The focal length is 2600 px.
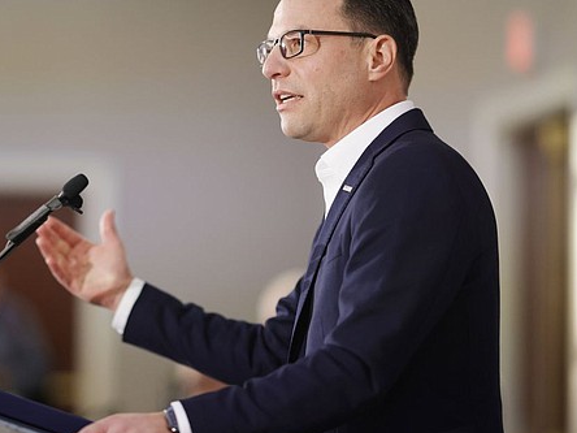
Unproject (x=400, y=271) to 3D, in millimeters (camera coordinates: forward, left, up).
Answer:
(3289, -142, -69)

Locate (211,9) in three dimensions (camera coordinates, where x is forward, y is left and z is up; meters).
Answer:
(18.18, 0.54, 1.45)

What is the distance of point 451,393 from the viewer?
3.43 meters

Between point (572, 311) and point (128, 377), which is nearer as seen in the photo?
point (572, 311)

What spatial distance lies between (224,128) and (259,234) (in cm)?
79

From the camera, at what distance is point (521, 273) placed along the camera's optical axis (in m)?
11.7

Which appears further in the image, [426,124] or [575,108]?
[575,108]

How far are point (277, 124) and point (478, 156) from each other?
6404mm

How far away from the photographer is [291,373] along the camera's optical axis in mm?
3176

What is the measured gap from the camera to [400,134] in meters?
3.68

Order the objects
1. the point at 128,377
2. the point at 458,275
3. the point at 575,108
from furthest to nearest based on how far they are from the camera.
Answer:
the point at 128,377, the point at 575,108, the point at 458,275

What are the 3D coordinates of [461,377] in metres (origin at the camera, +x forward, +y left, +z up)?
(3.46, -0.23, -0.21)

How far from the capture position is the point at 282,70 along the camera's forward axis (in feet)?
12.5

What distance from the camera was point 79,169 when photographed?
714 inches

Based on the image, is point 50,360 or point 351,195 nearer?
point 351,195

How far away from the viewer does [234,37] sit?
18205 mm

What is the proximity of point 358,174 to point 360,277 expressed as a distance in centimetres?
35

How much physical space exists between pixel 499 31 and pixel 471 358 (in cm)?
842

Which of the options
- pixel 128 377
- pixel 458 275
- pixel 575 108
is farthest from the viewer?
pixel 128 377

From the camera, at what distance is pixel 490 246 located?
3.54 m

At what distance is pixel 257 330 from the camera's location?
423 cm

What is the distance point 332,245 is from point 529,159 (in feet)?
26.5

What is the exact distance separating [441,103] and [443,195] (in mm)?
9824
